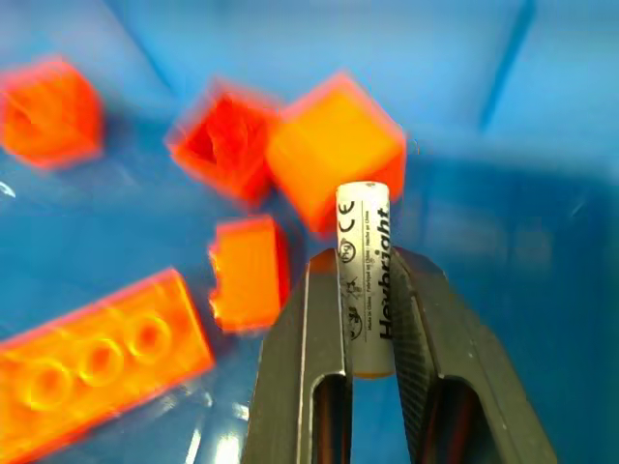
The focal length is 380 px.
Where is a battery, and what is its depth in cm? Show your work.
Position in the image: (365, 275)
Endpoints: (362, 182), (367, 377)
Span in the image = √((367 − 362)² + (377 − 182)²) = 195 px
Actual span ≈ 4.8 cm
Depth = focal length × actual span / span in the image = 380 × 4.8 / 195 = 9.4 cm
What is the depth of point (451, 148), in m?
0.133
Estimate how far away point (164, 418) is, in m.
0.121
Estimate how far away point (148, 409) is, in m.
0.123
